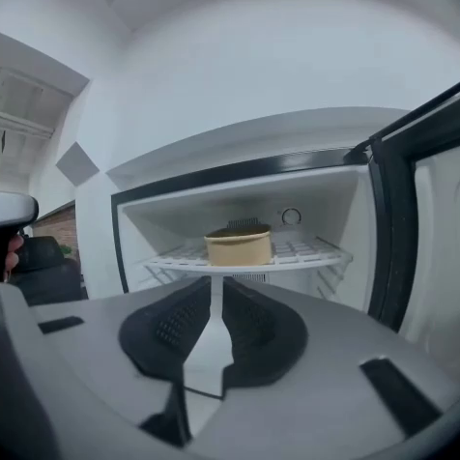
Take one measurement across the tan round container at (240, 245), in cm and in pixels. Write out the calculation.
Physical size ≈ 9.4 cm
Edge pixels: (206, 248), (270, 244)
Size in the image = sqrt((270 - 206)^2 + (248 - 244)^2) = 64 px
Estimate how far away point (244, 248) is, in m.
0.194
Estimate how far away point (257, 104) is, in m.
0.426
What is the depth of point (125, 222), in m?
0.240
